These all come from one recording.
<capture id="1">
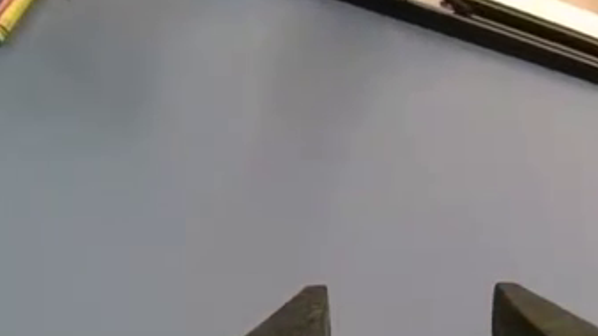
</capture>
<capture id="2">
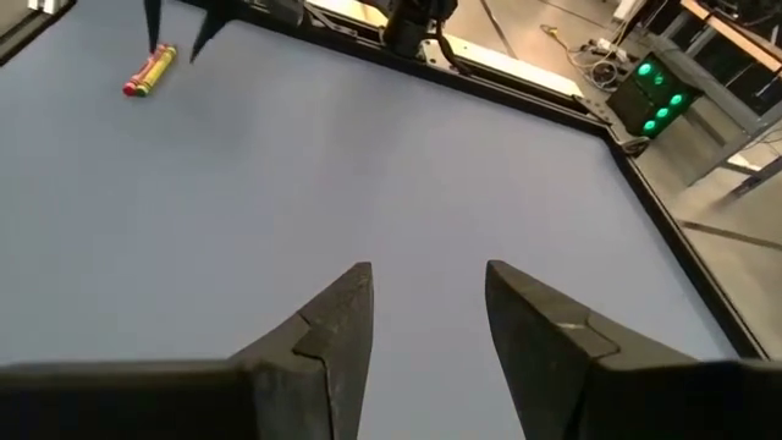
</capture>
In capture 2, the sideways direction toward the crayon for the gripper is left.
